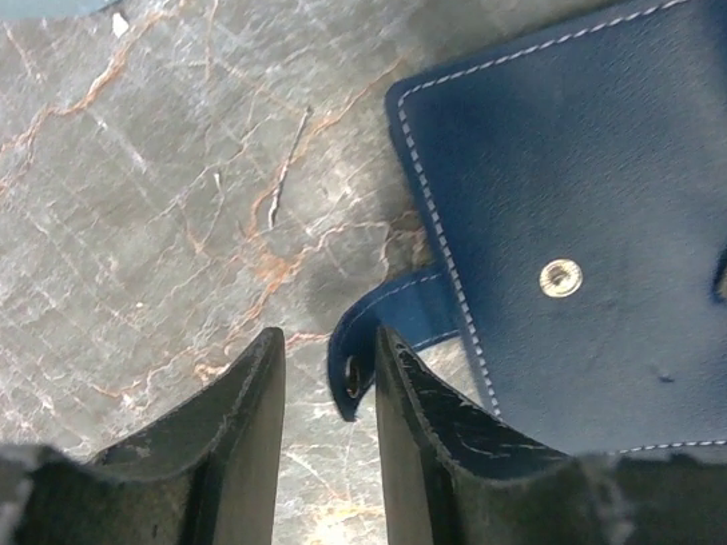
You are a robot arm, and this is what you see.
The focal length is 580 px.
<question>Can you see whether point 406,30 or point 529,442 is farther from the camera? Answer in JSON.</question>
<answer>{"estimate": "point 406,30"}</answer>
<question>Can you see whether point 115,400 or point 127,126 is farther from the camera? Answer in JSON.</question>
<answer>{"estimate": "point 115,400"}</answer>
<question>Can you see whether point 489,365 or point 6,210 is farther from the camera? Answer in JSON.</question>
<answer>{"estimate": "point 6,210"}</answer>
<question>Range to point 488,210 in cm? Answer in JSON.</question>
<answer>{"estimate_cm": 13.0}</answer>
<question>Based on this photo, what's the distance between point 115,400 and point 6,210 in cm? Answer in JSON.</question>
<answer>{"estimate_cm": 7.3}</answer>
